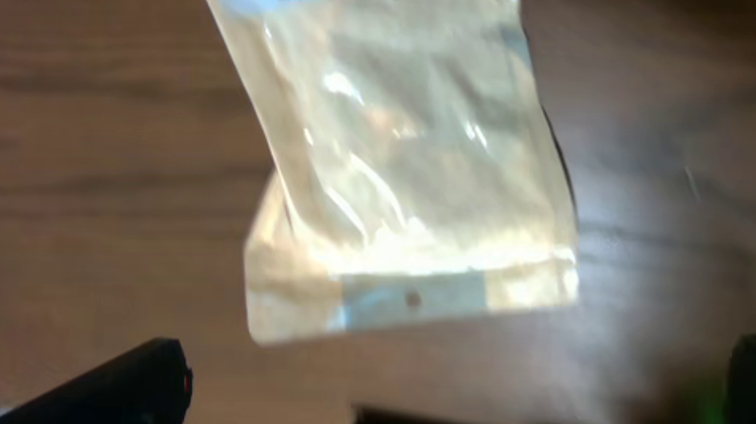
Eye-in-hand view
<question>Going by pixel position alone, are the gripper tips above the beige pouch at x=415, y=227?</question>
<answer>Nope</answer>
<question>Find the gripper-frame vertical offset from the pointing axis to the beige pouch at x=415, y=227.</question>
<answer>Down 43 mm</answer>
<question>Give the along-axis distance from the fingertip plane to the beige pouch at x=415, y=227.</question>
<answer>Around 124 mm</answer>
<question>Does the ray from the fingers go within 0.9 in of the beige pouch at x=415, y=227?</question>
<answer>Nope</answer>
